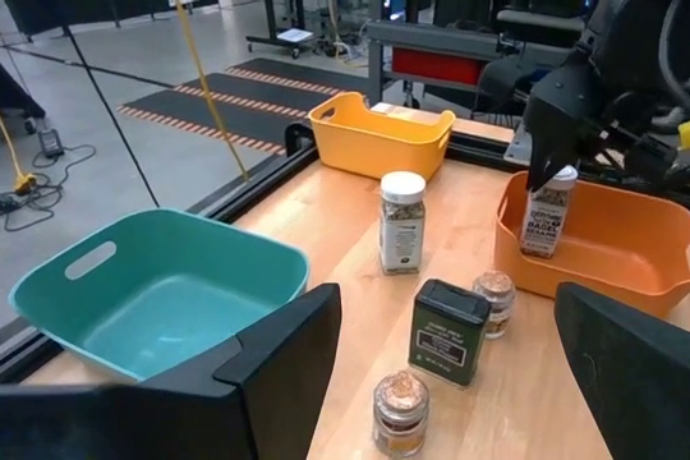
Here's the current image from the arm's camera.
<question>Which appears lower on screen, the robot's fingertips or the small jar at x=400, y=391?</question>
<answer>The small jar at x=400, y=391 is lower in the picture.</answer>
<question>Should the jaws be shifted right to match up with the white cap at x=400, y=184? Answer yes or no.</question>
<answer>No</answer>
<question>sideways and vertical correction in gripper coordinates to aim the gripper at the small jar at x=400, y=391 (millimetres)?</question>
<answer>To line the gripper up with the small jar at x=400, y=391 in its own frame, it should move 14 millimetres left and 144 millimetres down.</answer>
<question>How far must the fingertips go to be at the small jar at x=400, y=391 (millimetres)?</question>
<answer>Distance from the claw tips to the small jar at x=400, y=391 is estimated at 197 millimetres.</answer>
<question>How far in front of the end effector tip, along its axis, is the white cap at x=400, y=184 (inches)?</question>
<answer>Moving straight along its axis, the tool tip reaches the level of the white cap at x=400, y=184 after 12.1 inches.</answer>
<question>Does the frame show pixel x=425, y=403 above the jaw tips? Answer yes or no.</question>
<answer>No.</answer>
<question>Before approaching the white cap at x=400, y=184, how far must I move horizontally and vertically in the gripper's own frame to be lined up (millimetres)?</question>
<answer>The alignment correction needed for the white cap at x=400, y=184 in the gripper frame is 16 millimetres left and 39 millimetres down.</answer>
